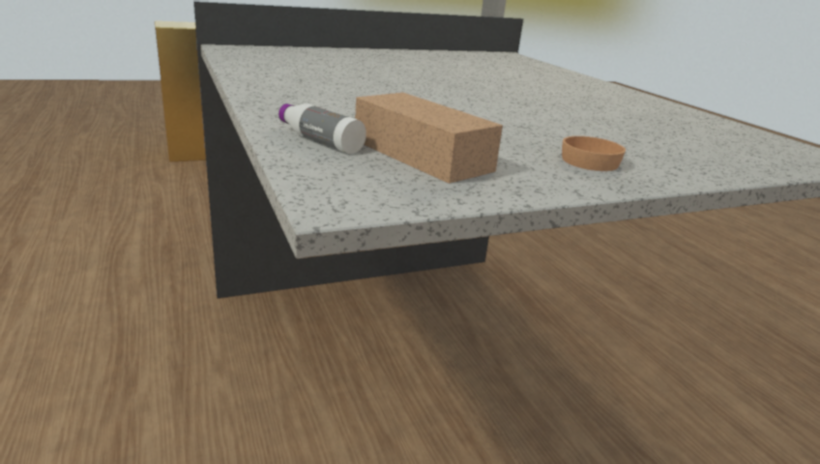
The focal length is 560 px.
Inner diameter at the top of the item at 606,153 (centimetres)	8.5
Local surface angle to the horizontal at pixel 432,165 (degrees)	90
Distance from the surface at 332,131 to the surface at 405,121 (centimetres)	10.5
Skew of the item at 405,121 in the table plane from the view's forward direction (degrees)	43
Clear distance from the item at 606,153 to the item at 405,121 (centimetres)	12.9
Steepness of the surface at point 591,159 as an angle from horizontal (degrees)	82
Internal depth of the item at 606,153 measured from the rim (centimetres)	2.3
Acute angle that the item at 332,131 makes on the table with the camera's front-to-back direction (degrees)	51
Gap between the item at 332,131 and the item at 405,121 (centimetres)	1.3
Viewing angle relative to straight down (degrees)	64
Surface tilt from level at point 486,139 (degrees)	90
